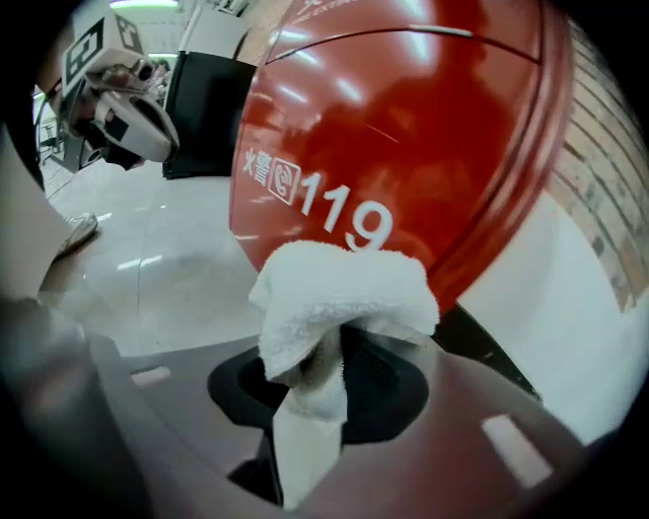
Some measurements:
How far into the scene is point (251,187), counting from the camera?
A. 7 in B. 15 in
Answer: A.
Checking: how far is point (265,195) from point (312,203)?
Answer: 3 in
What distance is point (265,195) from the camera at?
A. 7 in B. 3 in C. 13 in
Answer: A.
what is distance of point (214,282) to the camera
A. 8 in B. 16 in
Answer: A.
How far is point (312,203) from me, looking through this camera?
A. 7 in B. 5 in C. 2 in D. 3 in
Answer: B.
